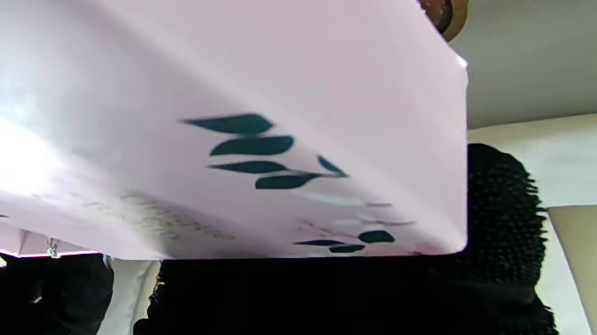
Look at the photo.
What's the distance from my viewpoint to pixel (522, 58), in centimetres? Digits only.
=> 31.7
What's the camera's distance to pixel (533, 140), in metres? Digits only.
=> 0.426
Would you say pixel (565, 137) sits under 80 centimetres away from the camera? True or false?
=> True
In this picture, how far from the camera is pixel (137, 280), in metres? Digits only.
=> 0.618
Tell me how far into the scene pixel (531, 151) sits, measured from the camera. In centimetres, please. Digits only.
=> 42.5
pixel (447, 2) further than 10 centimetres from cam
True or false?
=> True
